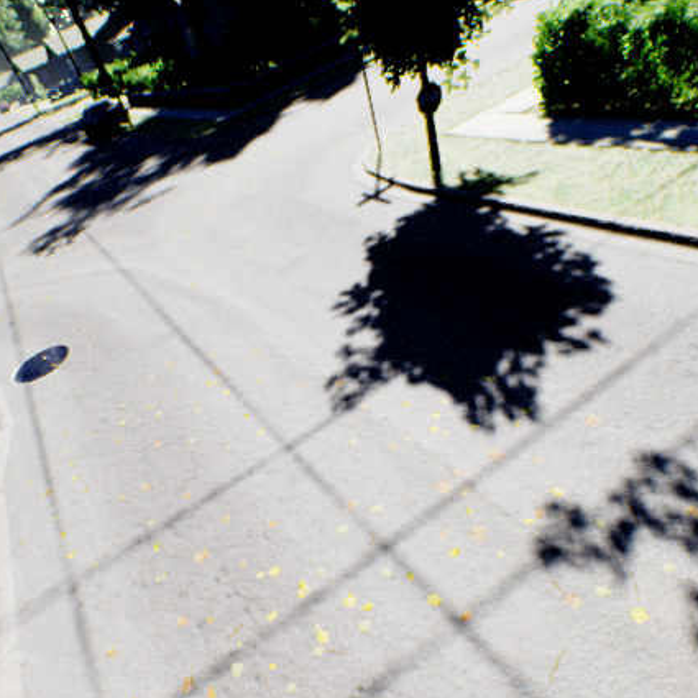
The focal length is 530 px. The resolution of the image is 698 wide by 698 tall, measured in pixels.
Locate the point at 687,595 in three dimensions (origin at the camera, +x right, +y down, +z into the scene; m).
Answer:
(2.31, 1.72, 3.70)

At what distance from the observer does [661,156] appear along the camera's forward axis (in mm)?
8935

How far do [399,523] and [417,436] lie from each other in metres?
1.10

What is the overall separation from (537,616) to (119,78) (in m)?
55.8

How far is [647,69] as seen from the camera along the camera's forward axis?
35.5 feet

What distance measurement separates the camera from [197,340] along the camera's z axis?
27.8 ft

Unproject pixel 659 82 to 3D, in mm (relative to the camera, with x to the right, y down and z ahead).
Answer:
(5562, -4737, 10933)

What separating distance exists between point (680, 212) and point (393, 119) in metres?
9.70

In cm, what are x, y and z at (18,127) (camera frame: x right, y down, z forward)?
(-3789, -2504, 5995)

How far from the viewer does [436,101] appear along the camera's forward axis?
10.4m

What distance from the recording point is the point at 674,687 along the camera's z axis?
326 centimetres

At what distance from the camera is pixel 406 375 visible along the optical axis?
6.39 metres

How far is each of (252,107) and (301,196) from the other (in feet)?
41.2

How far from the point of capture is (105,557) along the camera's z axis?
514 centimetres

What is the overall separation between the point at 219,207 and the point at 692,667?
13028mm

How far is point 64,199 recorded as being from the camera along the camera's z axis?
20.5 meters

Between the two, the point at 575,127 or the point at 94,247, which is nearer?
the point at 575,127

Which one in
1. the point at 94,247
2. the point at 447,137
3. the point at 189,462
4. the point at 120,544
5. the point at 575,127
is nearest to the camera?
the point at 120,544

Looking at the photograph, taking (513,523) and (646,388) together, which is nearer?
(513,523)

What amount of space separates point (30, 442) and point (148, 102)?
33.1m

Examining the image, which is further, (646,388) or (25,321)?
(25,321)

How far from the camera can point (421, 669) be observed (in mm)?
3618

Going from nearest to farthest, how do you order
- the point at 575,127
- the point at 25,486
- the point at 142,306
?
the point at 25,486 → the point at 142,306 → the point at 575,127
